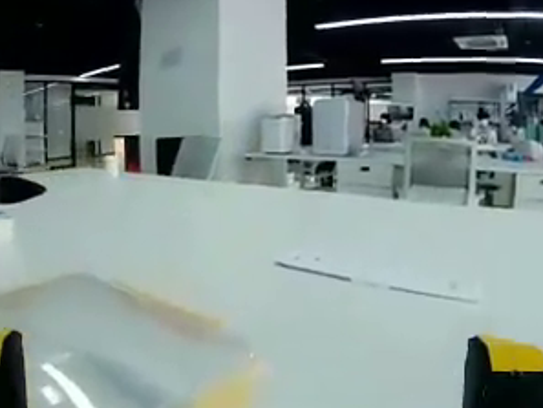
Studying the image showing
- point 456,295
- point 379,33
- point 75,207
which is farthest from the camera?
point 379,33

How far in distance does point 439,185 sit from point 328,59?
4131 millimetres

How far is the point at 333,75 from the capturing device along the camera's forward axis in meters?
5.78

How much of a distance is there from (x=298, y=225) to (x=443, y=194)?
5.507 feet

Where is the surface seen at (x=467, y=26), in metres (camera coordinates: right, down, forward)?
(3.091, -2.671, 5.001)

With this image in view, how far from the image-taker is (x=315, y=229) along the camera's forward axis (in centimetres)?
76.2

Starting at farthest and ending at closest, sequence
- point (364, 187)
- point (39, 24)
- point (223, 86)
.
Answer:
point (39, 24) → point (223, 86) → point (364, 187)

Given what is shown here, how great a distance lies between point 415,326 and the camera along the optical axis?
0.38 m

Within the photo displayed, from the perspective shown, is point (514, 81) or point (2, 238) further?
point (514, 81)

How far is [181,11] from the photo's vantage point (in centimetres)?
322.5

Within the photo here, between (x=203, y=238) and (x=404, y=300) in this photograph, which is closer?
(x=404, y=300)

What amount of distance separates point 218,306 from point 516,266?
45.0cm

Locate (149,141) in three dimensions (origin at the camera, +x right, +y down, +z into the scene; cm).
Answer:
(-119.7, -60.2, 362.4)

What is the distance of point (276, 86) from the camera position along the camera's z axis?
374.6 cm

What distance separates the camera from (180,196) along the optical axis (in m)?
1.14

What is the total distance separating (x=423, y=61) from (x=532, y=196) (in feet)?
14.77

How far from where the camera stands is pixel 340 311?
42.1 cm

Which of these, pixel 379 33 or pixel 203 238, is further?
pixel 379 33

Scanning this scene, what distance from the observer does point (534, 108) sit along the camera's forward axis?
15.985ft

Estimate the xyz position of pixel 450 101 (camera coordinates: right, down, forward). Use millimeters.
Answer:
(3093, -1692, 5967)

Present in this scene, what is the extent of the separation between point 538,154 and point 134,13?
4.42 m

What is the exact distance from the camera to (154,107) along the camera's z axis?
3542 millimetres

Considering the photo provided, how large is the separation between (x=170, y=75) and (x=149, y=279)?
3.25m
